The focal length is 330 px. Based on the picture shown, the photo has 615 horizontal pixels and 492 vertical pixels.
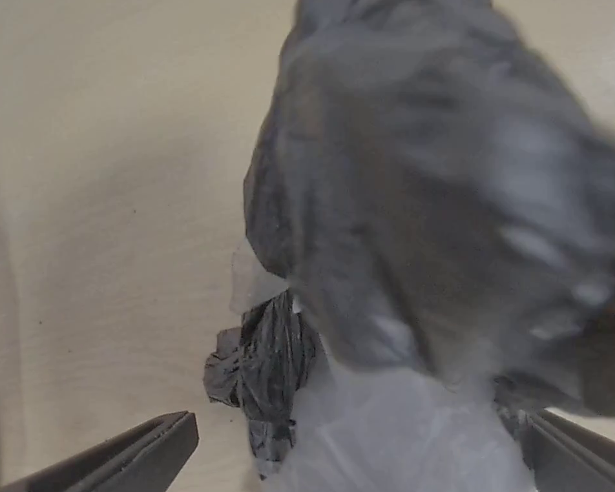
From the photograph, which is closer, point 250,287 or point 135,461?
point 135,461

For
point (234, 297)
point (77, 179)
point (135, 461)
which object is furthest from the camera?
point (77, 179)

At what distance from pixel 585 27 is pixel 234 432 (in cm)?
30.1

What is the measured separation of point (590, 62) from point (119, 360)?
11.62 inches

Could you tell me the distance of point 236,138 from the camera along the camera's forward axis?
0.150m

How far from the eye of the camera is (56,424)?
0.128 metres

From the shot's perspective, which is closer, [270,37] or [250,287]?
[250,287]

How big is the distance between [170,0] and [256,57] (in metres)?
0.092

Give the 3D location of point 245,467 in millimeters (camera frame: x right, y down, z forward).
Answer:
(-26, 86, 116)

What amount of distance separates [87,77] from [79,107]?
2.3 cm

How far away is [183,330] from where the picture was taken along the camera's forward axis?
0.433 ft

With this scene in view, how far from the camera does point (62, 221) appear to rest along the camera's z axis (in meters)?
0.152

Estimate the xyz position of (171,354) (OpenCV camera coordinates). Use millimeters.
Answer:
(-56, 44, 130)

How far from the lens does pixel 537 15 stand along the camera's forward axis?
154 millimetres

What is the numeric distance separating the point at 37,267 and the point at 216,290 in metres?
0.104

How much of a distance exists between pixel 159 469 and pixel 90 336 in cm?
9.0

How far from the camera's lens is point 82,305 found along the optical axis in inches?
5.52

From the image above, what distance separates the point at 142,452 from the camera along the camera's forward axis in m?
0.066

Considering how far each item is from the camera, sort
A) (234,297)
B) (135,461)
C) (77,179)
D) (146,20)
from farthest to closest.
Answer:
(146,20), (77,179), (234,297), (135,461)

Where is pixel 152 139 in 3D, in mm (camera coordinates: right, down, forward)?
(-77, -52, 156)

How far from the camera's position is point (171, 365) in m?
0.129

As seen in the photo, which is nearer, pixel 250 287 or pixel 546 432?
pixel 546 432

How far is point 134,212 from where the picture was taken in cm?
14.8
